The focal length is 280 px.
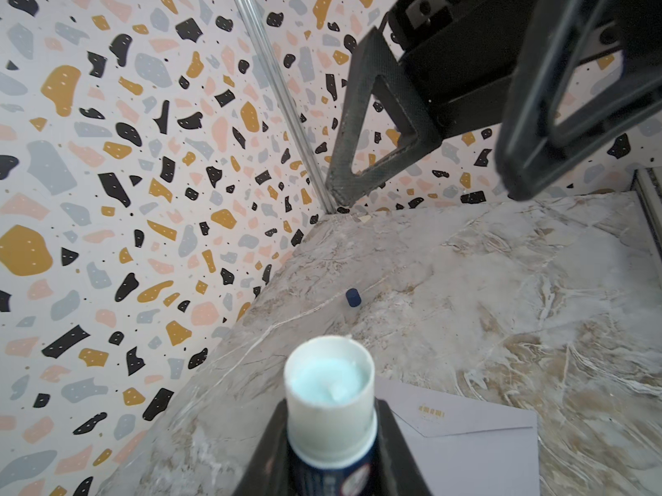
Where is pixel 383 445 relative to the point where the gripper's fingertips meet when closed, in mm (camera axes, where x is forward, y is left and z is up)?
(-22, -12, 8)

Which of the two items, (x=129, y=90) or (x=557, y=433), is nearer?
(x=557, y=433)

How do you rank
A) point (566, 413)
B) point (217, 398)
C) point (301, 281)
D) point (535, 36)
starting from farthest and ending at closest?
point (301, 281), point (217, 398), point (566, 413), point (535, 36)

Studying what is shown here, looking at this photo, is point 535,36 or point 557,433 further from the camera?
point 557,433

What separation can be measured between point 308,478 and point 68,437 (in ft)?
1.945

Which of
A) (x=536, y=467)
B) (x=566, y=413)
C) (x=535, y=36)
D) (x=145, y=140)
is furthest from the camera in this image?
(x=145, y=140)

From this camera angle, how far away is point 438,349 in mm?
404

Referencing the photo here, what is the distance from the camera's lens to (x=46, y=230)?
1.394 ft

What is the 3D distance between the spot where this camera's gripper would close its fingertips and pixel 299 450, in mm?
27

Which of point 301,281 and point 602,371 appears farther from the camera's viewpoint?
point 301,281

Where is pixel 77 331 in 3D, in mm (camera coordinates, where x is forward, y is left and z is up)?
(449, 406, -126)

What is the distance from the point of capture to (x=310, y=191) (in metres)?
0.894

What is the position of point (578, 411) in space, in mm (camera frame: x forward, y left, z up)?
(288, -270, -166)

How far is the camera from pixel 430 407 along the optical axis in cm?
34.7

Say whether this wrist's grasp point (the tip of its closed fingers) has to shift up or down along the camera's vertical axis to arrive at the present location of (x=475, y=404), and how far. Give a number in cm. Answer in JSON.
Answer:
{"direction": "down", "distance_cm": 12.6}

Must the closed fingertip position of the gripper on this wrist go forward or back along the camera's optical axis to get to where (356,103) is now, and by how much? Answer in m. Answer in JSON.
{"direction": "forward", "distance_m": 0.043}

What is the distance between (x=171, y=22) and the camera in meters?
0.569

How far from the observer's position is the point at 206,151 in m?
0.624

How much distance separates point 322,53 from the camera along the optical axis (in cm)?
69.5

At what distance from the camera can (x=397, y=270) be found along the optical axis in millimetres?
569

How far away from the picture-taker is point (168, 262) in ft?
1.838

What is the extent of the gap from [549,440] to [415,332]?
0.648 ft

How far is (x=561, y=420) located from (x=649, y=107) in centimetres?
34.4

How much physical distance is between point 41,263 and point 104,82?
0.292 meters

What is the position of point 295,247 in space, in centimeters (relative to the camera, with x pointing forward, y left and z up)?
(84.4, 10.6, -0.3)

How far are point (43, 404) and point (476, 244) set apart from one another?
0.762 metres

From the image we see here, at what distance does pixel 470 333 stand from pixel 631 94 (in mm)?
392
